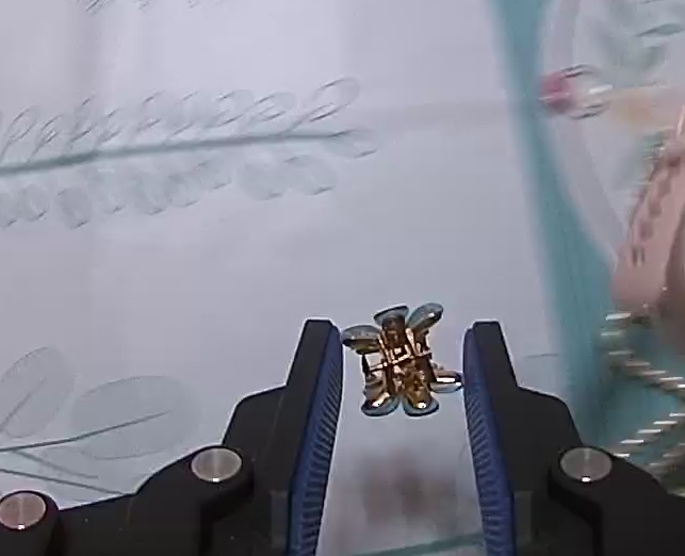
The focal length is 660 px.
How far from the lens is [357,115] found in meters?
0.206

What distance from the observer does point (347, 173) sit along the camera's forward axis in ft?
0.667

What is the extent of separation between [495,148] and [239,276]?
92 millimetres

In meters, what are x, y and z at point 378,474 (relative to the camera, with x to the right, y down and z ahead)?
(0.010, 0.059, 0.189)

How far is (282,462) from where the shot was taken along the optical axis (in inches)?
3.48

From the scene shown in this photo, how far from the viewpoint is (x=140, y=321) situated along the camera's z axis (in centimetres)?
19.2

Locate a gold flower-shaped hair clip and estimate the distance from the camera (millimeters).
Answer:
(398,366), 126 millimeters

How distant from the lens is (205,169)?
0.659 feet

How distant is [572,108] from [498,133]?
1.20 inches

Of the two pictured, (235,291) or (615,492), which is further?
(235,291)

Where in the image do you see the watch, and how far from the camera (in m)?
[668,226], 0.117 m

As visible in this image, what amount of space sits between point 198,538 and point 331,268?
5.13 inches

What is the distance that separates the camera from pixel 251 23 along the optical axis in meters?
0.210

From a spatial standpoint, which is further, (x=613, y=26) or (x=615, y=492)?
(x=613, y=26)

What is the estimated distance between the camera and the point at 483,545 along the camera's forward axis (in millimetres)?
186

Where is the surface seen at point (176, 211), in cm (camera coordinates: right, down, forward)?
(-5.2, -1.9, 19.8)

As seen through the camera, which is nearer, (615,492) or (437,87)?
(615,492)

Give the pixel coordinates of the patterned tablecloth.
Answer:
(167, 45)

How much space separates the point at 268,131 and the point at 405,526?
5.08 inches

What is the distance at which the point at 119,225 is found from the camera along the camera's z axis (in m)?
0.196
